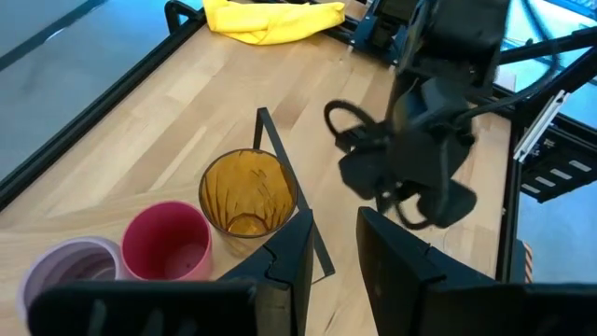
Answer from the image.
1. How much distance separates the camera from the amber tumbler at pixel (248, 190) in cm? No need to be exact. Write numbers in words.
thirty-six centimetres
2. What direction, left or right, puts the gripper in line with the red cup at pixel (168, 240)?
left
3. In this picture, the amber tumbler at pixel (248, 190) is left of the gripper or right?
left
4. If I wanted my jaws lined up with the purple mug at pixel (69, 271), how far would I slide sideways in cm? No need to be exact. Write numbers in words.
twenty-five centimetres left
5. wrist view, how much up or down to line the jaws with the red cup at pixel (168, 240) in cm? No need to be exact. Write numbers in words.
thirteen centimetres down
6. Along the line the hand is pointing, how far ahead of the fingertips does the red cup at pixel (168, 240) lie in cm? No need to be exact. Write numbers in words.
nineteen centimetres
